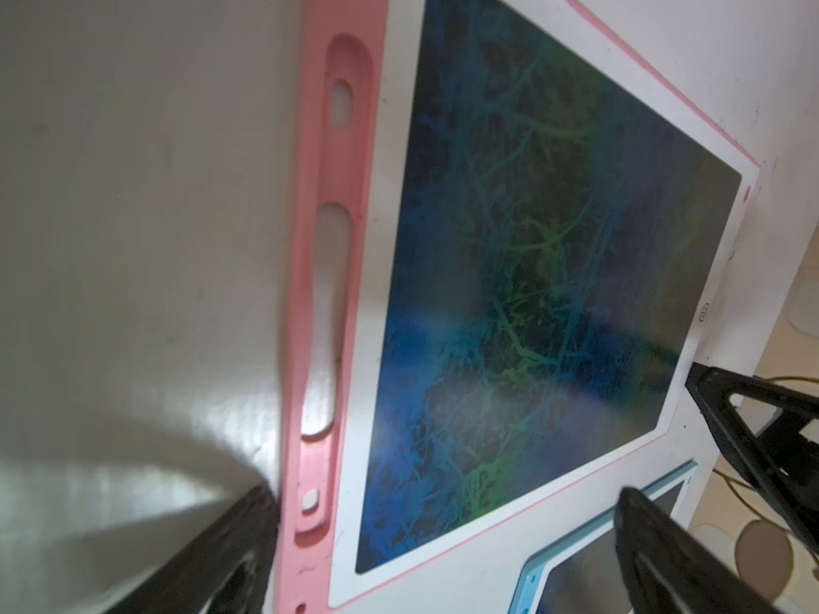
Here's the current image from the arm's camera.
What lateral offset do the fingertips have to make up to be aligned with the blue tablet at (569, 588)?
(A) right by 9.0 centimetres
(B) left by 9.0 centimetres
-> A
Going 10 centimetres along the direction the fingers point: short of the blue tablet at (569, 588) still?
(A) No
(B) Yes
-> A
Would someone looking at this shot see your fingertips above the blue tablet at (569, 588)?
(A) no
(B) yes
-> B
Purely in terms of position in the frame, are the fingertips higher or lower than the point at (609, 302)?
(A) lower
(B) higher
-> A
